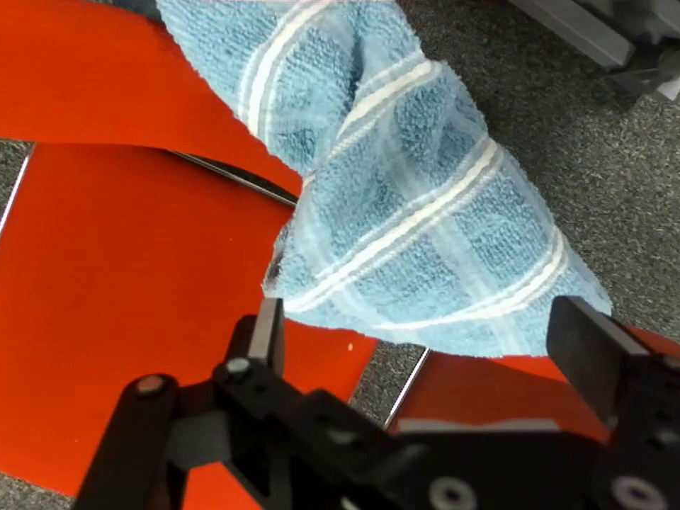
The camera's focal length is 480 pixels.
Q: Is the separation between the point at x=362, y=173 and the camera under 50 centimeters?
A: yes
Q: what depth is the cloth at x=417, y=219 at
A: 20.6 centimeters
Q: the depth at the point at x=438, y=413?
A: 61.6 centimeters
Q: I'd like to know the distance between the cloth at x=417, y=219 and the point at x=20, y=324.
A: 48.7 centimeters
